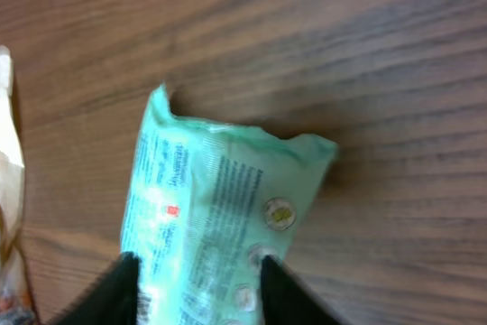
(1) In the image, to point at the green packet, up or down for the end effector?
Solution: up
